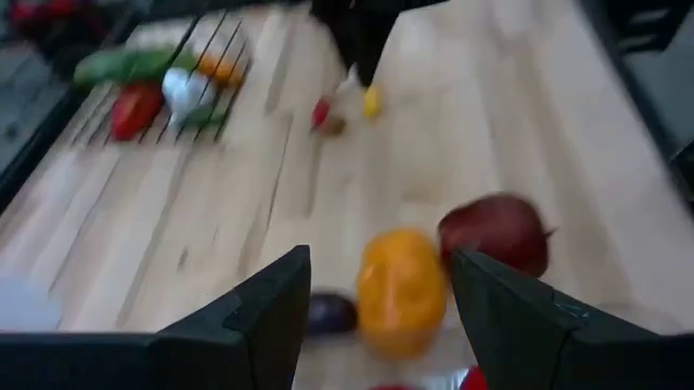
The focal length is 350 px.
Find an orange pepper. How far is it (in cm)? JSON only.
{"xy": [401, 282], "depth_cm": 23.2}
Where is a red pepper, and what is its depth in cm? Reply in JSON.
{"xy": [138, 104], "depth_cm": 46.5}
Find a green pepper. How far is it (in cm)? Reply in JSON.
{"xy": [121, 65], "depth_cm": 44.9}
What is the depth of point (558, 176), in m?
0.321
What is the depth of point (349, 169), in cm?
37.1
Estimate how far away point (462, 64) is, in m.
0.430
